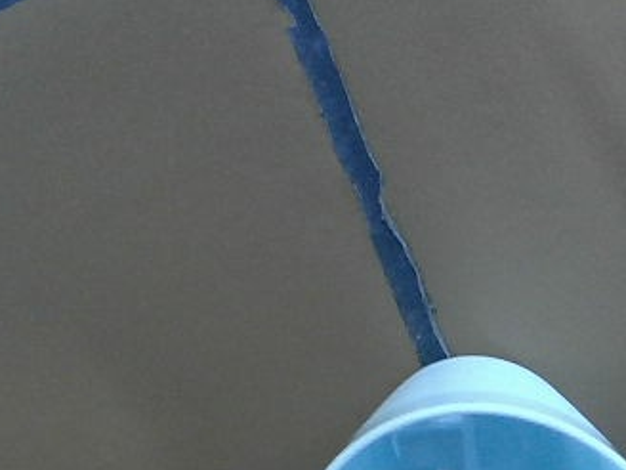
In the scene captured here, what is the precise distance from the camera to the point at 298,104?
253 mm

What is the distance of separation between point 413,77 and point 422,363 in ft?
0.27

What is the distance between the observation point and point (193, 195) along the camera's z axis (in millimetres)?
261

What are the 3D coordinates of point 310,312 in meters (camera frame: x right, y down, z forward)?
(-0.001, 0.023, 0.259)

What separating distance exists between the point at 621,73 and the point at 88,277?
0.539 ft

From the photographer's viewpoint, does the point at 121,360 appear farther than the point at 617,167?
Yes

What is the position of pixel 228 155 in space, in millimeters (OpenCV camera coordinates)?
(-25, -23, 258)

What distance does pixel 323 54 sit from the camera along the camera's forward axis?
250 mm

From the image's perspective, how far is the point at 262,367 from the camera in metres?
0.26

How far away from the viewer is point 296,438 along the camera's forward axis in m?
0.26

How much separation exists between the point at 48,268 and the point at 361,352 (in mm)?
100

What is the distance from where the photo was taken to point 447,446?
24.8cm

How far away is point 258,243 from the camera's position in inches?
10.21

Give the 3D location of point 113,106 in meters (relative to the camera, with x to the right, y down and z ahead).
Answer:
(-0.060, -0.039, 0.263)

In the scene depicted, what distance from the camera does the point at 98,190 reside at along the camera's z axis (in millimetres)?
266

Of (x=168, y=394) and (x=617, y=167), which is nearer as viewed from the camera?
(x=617, y=167)

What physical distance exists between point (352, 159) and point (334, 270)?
0.03 metres

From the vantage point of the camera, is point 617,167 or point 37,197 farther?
point 37,197

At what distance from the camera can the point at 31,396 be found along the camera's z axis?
0.28 meters

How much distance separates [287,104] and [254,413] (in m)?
0.09

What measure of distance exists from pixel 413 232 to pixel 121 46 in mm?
102
